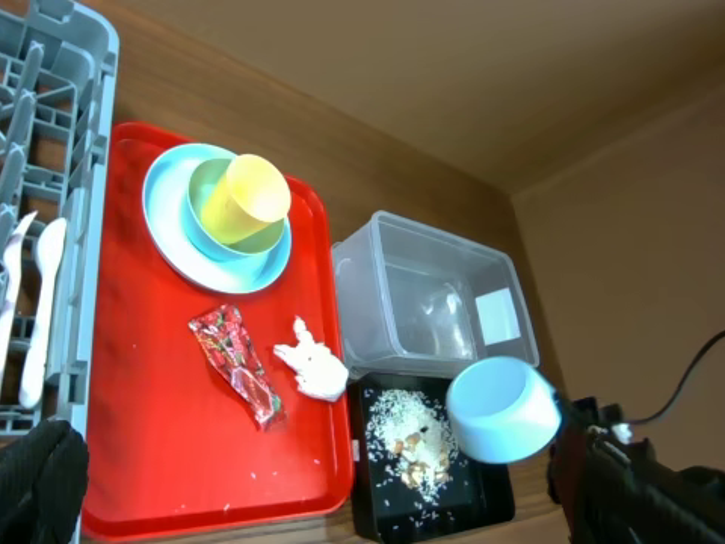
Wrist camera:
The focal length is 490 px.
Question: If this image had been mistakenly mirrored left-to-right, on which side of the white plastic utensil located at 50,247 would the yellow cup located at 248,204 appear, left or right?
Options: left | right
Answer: left

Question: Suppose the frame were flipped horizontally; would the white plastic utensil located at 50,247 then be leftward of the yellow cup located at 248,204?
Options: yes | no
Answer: no

